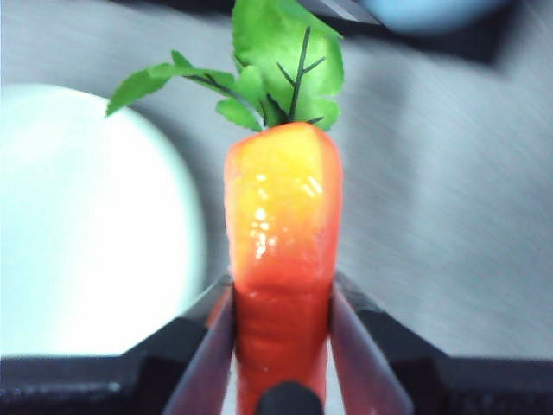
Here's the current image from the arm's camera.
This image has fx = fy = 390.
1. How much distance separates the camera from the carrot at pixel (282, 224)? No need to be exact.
11 cm
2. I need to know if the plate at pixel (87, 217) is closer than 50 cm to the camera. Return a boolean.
true
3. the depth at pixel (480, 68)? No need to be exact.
21 cm
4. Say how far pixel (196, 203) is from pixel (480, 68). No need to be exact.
17 cm
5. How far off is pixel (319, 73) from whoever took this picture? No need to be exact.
12 cm
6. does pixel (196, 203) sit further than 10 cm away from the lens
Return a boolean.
true
